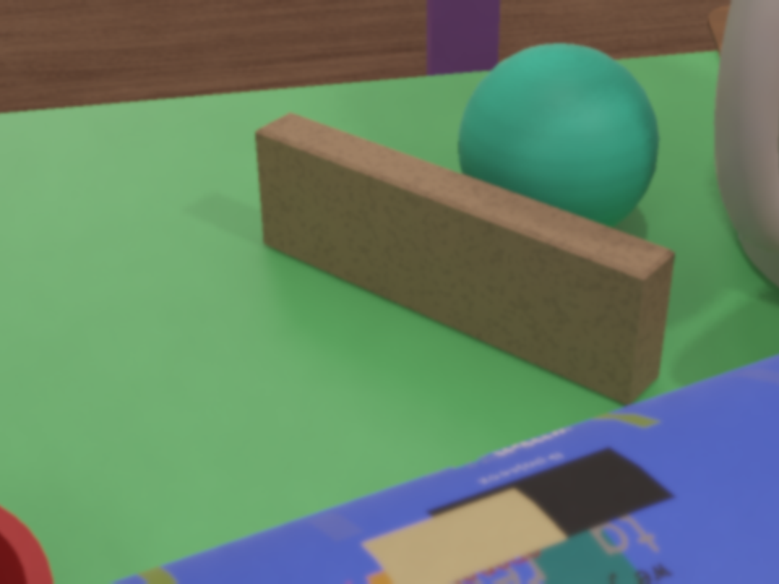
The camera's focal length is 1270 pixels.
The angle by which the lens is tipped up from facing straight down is 56°.
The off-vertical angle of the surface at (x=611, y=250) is 89°.
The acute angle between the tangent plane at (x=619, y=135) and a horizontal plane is 63°.
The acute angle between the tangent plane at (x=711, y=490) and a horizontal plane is 2°.
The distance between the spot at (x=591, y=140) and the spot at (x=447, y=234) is 3.6cm.
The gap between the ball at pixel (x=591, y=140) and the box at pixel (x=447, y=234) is 1.2cm.
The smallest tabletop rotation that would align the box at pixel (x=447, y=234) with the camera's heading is 51°.
